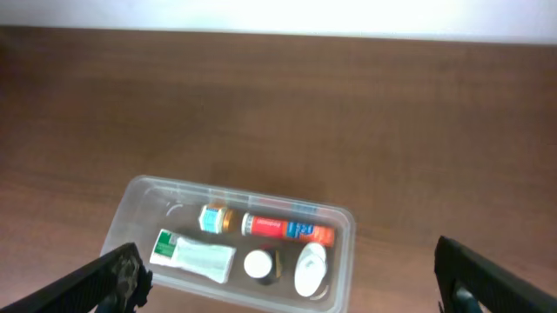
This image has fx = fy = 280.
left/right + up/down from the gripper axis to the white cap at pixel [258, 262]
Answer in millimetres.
Go 23 millimetres to the left and 186 millimetres down.
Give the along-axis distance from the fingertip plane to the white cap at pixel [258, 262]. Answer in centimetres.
Still 18.3 centimetres.
